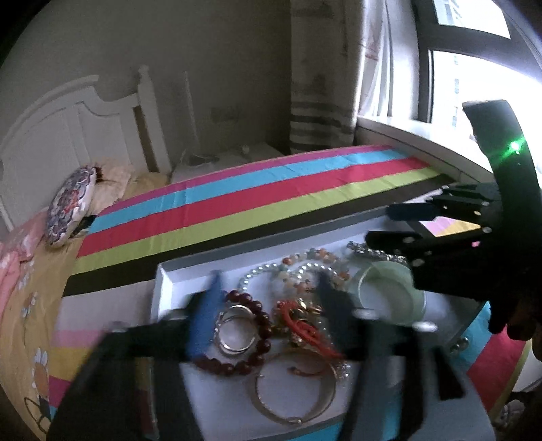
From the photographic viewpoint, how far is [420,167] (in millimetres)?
406

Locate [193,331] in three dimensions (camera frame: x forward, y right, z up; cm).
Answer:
(7.2, -3.1, -4.3)

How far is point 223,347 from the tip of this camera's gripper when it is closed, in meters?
0.07

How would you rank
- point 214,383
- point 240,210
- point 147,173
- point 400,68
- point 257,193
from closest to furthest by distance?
point 214,383, point 240,210, point 257,193, point 400,68, point 147,173

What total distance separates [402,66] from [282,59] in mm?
587

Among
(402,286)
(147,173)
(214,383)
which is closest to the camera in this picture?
(214,383)

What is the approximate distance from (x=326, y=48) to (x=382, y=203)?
0.71 metres

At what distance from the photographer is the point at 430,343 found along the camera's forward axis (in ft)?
0.17

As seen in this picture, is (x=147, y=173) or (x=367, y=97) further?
(x=147, y=173)

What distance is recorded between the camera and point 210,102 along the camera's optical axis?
851 millimetres

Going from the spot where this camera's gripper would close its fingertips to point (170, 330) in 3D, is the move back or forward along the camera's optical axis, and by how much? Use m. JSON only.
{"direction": "back", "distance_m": 0.060}

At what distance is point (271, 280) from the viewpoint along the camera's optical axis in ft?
0.66

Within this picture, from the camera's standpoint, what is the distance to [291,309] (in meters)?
0.16

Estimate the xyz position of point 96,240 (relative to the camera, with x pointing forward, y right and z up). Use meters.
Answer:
(0.281, -0.315, -0.030)

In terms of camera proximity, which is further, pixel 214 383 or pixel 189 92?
pixel 189 92

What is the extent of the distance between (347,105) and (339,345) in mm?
712

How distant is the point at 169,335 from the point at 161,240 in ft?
0.76

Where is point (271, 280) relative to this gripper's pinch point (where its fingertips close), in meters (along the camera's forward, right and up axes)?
(0.069, 0.001, -0.021)

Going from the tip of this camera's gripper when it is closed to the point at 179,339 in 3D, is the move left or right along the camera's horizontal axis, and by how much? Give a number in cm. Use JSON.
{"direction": "left", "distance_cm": 3.5}

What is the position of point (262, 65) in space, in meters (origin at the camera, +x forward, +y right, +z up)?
(0.817, -0.042, 0.779)

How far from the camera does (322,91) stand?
2.274 feet

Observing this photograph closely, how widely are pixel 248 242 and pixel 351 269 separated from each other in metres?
0.10

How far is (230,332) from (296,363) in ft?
0.19

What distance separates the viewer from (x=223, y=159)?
934mm

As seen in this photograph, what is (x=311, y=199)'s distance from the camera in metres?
0.32

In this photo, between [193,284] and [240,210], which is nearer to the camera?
[193,284]

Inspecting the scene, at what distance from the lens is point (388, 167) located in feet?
1.33
